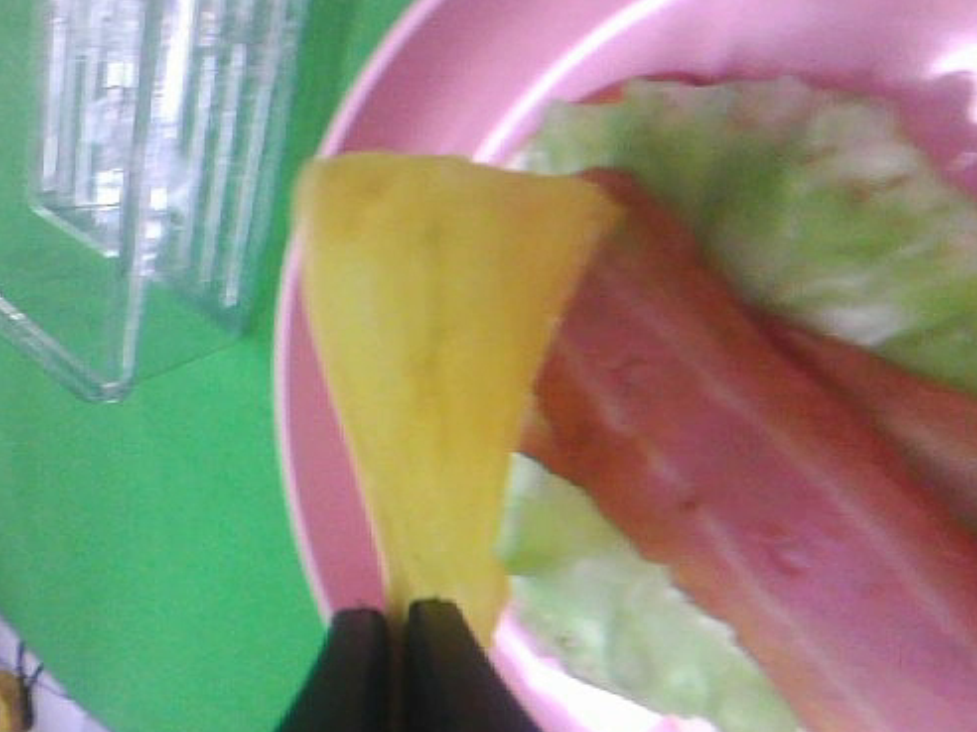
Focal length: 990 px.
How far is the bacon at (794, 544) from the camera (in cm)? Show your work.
Real size ≈ 4.1 cm
Edges: (719, 616), (896, 450)
Apparent size = √((896 − 719)² + (616 − 450)²) = 243 px
Distance from the camera = focal length × real size ÷ apparent size = 990 × 4.1 ÷ 243 = 16.7 cm
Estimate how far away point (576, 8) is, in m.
0.18
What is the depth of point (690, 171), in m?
0.16
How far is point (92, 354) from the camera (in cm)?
28.2
